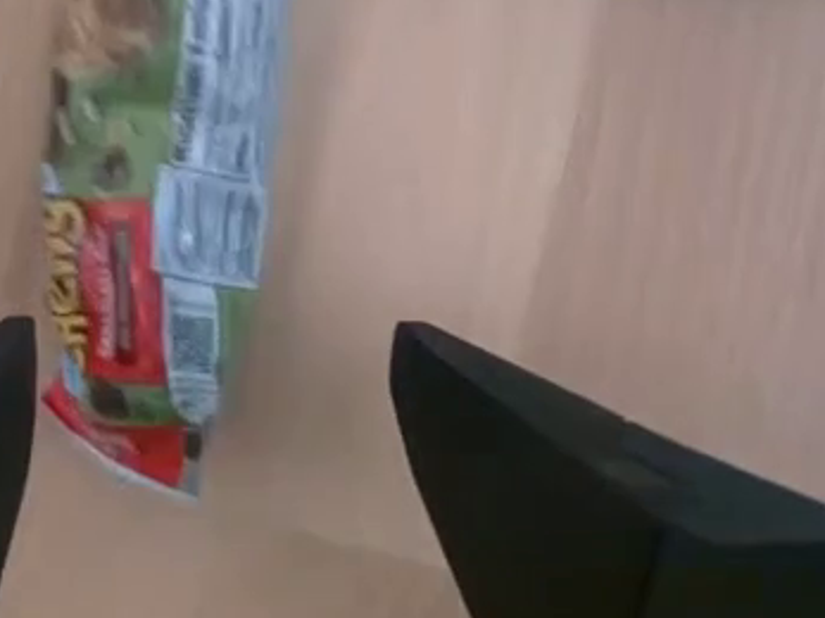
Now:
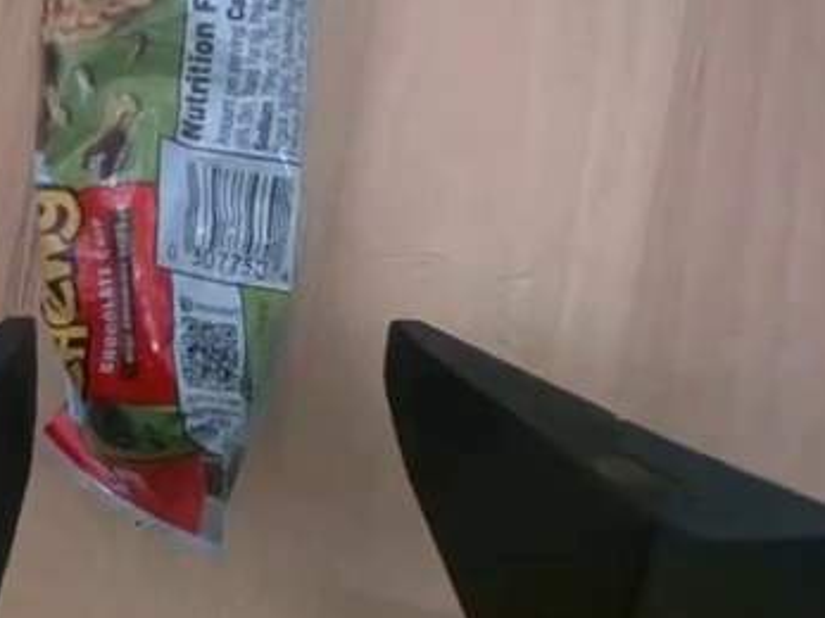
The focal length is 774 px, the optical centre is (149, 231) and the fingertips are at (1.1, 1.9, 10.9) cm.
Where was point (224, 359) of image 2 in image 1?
[202, 347]
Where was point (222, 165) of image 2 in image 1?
[205, 184]
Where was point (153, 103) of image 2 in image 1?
[148, 129]
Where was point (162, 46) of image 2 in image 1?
[158, 81]
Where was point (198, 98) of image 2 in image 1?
[186, 126]
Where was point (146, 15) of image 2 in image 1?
[145, 54]
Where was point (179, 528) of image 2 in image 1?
[161, 484]
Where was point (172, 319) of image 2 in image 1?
[161, 314]
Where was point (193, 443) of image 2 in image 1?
[178, 416]
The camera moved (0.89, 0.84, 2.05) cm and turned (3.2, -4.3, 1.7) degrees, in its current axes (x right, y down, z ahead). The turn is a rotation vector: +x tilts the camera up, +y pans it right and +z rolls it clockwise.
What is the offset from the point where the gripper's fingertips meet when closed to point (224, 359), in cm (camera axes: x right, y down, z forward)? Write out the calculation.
Match in image 1: (202, 347)
Lens distortion: small
With the camera's turn undone = (202, 347) rotated by (-3.2, 4.3, -1.7) degrees = (266, 390)
Disparity in x = 266 - 224 = 42 px
Pixels from centre = 266 - 149 = 117 px
Depth = (focal length * move right - pixels from centre * move ahead) / disparity = (774 * 0.89 - 117 * 2.05) / 42 = (688.86 - 239.85) / 42 = 449.01 / 42 = 10.7 cm
Right of the camera = (x - centre x) * depth / focal length = (224 - 149) * 10.7 / 774 = 1.0 cm
Down from the camera = (y - centre y) * depth / focal length = (359 - 231) * 10.7 / 774 = 1.8 cm
Offset = (right, down, depth) - fingertips = (1.0, 1.8, 10.7) - (1.1, 1.9, 10.9) = (-0.1, -0.1, -0.2) cm
Would closing now pinch that exact spot? yes
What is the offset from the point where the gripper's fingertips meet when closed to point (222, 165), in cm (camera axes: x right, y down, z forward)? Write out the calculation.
Match in image 1: (205, 184)
Lens distortion: small
With the camera's turn undone = (205, 184) rotated by (-3.2, 4.3, -1.7) degrees = (263, 225)
Disparity in y = 225 - 165 = 60 px
Pixels from centre = 225 - 231 = -6 px
Depth = (focal length * move down - pixels from centre * move ahead) / disparity = (774 * 0.84 - (-6) * 2.05) / 60 = (650.16 - (-12.3)) / 60 = 662.46 / 60 = 11.0 cm
Right of the camera = (x - centre x) * depth / focal length = (222 - 149) * 11.0 / 774 = 1.0 cm
Down from the camera = (y - centre y) * depth / focal length = (165 - 231) * 11.0 / 774 = -0.9 cm
Offset = (right, down, depth) - fingertips = (1.0, -0.9, 11.0) - (1.1, 1.9, 10.9) = (-0.1, -2.8, 0.1) cm
Would closing now pinch that exact spot? no
